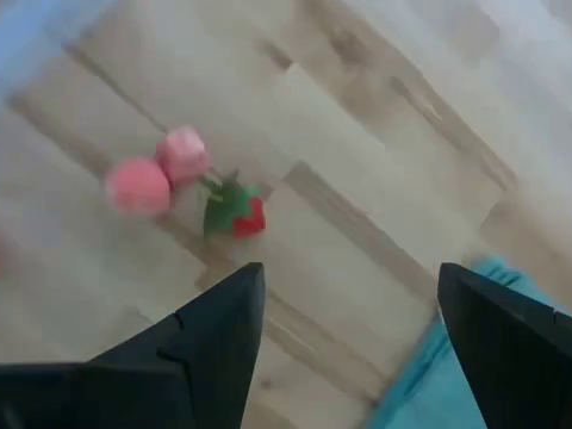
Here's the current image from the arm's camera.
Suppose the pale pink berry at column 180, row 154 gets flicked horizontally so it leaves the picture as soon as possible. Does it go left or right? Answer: left
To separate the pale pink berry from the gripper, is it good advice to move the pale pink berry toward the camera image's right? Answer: no
